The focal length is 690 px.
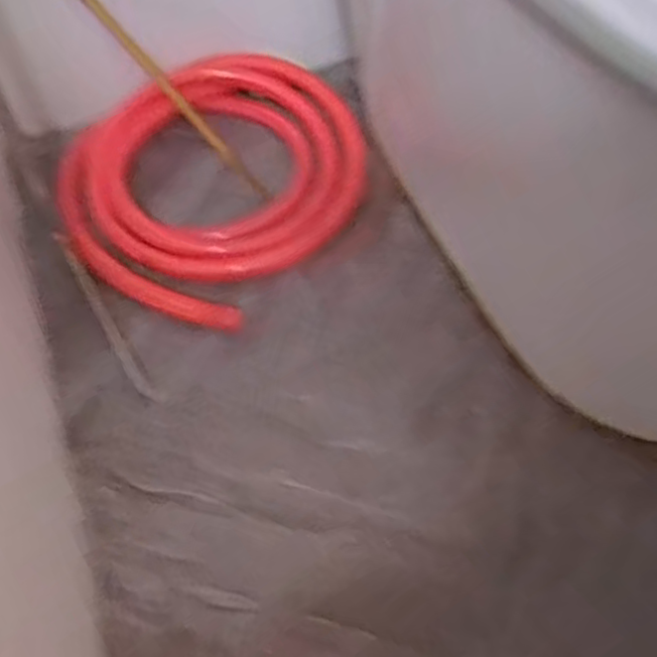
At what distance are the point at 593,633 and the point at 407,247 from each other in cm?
46.5

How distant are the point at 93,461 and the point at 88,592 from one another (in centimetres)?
13.3

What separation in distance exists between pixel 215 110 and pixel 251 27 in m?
0.225

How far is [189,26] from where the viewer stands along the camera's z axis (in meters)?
1.210

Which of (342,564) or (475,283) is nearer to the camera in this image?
(342,564)

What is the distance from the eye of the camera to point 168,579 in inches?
24.72

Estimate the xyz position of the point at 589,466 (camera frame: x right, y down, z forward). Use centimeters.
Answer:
(26.7, 14.2, 70.8)

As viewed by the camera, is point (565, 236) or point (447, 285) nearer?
point (565, 236)

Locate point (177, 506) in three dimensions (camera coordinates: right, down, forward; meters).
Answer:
(-0.147, 0.173, 0.673)

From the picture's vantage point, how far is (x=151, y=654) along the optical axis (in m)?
0.586

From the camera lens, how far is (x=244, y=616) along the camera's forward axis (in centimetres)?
60.6

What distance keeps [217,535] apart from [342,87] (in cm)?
69.4

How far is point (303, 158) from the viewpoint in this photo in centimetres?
92.9

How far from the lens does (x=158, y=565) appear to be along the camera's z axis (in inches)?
25.04

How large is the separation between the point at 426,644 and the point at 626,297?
14.76 inches

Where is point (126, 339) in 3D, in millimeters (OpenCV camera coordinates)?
(-226, 13, 774)

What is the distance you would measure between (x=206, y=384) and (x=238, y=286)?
13.0cm

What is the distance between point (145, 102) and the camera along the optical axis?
91.8 cm

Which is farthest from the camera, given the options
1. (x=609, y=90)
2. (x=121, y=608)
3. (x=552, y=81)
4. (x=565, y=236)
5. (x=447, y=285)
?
(x=447, y=285)

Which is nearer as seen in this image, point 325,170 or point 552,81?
point 552,81

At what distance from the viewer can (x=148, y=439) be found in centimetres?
71.4

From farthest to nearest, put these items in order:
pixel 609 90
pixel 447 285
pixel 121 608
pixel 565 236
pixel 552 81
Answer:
pixel 447 285 > pixel 565 236 > pixel 121 608 > pixel 552 81 > pixel 609 90

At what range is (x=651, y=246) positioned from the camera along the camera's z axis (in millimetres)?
576
